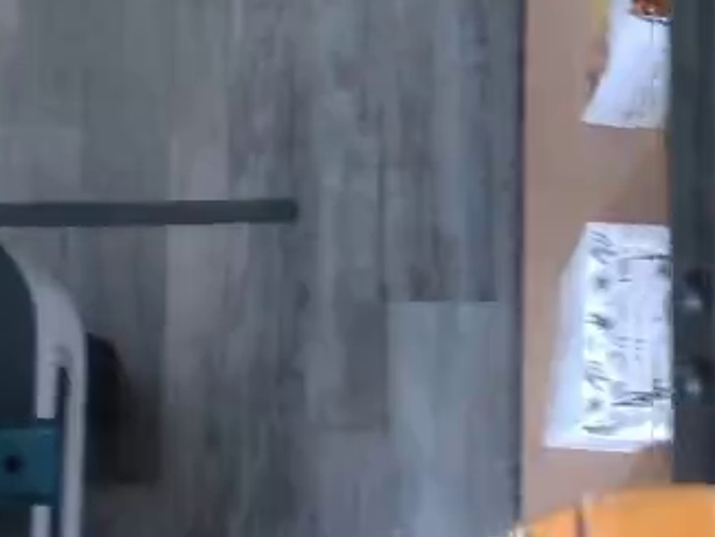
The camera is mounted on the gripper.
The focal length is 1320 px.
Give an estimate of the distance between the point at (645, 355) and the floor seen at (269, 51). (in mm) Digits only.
459
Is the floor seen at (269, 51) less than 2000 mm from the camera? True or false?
true
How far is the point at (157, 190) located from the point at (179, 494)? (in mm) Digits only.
237
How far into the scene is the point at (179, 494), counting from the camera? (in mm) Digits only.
1006
